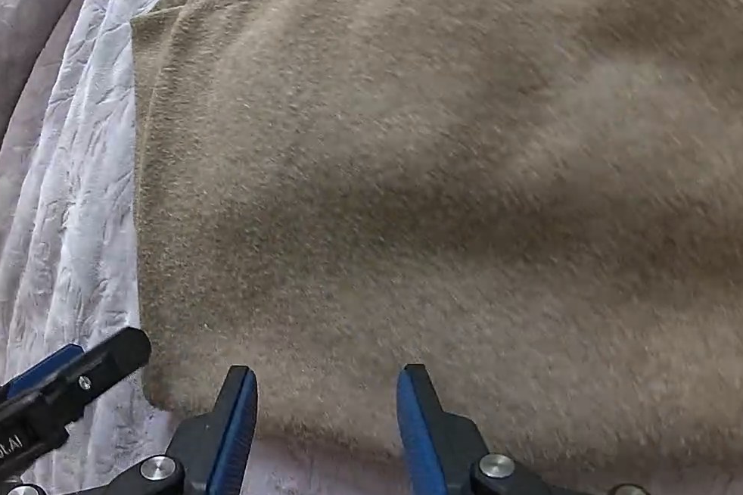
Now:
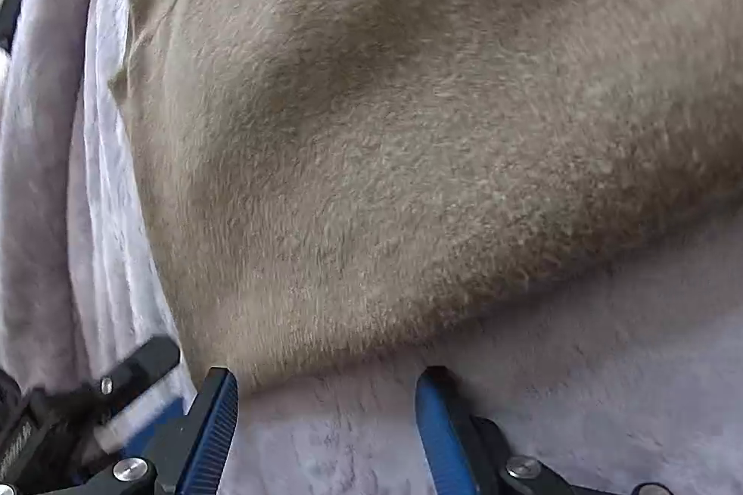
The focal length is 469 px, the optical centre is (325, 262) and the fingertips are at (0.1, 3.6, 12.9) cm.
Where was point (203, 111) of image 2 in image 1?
[280, 156]
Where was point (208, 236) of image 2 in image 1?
[220, 266]
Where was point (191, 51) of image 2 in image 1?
[287, 81]
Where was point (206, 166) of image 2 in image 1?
[258, 209]
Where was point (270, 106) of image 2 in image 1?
[371, 210]
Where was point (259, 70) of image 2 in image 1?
[380, 174]
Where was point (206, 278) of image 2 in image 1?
[198, 299]
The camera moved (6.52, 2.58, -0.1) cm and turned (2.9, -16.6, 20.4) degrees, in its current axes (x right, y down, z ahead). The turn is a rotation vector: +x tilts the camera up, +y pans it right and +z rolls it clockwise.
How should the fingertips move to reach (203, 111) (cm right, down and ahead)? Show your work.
In image 1: (280, 156)
Lens distortion: small
With the camera's turn undone = (280, 156) rotated by (-2.9, 16.6, -20.4) degrees = (384, 178)
Shift in x = 384 - 203 = 181 px
Pixels from centre = 384 - 325 = 59 px
Depth = (focal length × move right - pixels from centre × move ahead) / shift = (469 × 6.52 - 59 × (-0.1)) / 181 = (3057.88 - (-5.9)) / 181 = 3063.78 / 181 = 16.9 cm
Right of the camera ≈ -4.7 cm
Down from the camera ≈ -5.8 cm
From the fingertips = (right, down, depth) - fingertips = (-4.7, -5.8, 16.9) - (0.1, 3.6, 12.9) = (-4.8, -9.4, 4.0) cm
Would the fingertips close on that exact spot? no
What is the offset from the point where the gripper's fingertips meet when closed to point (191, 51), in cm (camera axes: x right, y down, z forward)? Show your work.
In image 1: (287, 81)
Lens distortion: large, but it has little effect on this depth
With the camera's turn undone = (287, 81) rotated by (-2.9, 16.6, -20.4) degrees = (365, 108)
Shift in x = 365 - 191 = 174 px
Pixels from centre = 365 - 325 = 40 px
Depth = (focal length × move right - pixels from centre × move ahead) / shift = (469 × 6.52 - 40 × (-0.1)) / 174 = (3057.88 - (-4)) / 174 = 3061.88 / 174 = 17.6 cm
Right of the camera ≈ -5.6 cm
Down from the camera ≈ -8.9 cm
From the fingertips = (right, down, depth) - fingertips = (-5.6, -8.9, 17.6) - (0.1, 3.6, 12.9) = (-5.7, -12.5, 4.7) cm
Would the fingertips close on that exact spot? no
